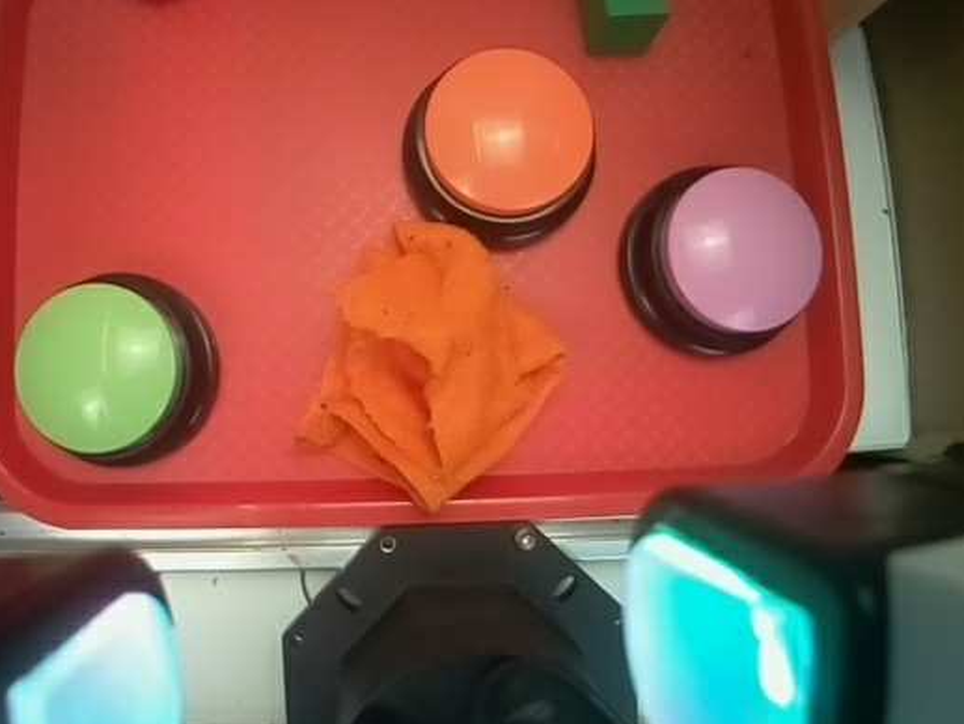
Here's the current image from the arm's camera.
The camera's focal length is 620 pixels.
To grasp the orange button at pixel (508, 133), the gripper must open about 7 centimeters.
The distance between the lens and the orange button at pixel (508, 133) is 25 centimeters.
